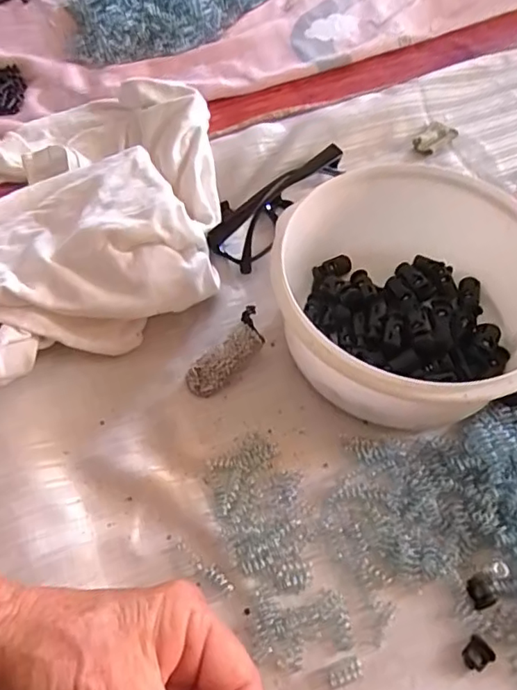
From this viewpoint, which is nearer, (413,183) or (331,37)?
(413,183)

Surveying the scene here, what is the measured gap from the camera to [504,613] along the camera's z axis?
0.944ft

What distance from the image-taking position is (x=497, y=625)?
286 millimetres

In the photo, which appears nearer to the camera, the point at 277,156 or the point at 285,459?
the point at 285,459

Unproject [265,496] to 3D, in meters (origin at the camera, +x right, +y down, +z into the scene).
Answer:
(0.003, 0.083, 0.313)

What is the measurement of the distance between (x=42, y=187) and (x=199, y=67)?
226 mm

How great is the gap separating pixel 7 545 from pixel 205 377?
140 mm

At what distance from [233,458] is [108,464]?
0.242 ft

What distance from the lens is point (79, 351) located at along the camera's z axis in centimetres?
36.1

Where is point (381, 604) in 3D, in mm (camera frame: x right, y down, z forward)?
(61, 130, 290)

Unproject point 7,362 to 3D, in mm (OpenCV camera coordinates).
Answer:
(-156, 10, 337)

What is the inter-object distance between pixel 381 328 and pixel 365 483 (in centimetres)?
9.1

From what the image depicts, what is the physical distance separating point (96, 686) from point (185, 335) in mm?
209

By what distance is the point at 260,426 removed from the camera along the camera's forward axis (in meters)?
0.34

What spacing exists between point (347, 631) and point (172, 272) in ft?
0.72

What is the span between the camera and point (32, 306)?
347 mm

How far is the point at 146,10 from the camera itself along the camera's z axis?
572 mm

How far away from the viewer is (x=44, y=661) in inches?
8.15

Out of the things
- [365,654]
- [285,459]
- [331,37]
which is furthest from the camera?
[331,37]

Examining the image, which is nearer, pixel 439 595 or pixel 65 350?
pixel 439 595

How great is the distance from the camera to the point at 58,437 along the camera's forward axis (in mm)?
331

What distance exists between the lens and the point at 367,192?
0.36m

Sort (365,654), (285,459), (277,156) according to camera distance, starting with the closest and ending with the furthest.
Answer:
(365,654) → (285,459) → (277,156)
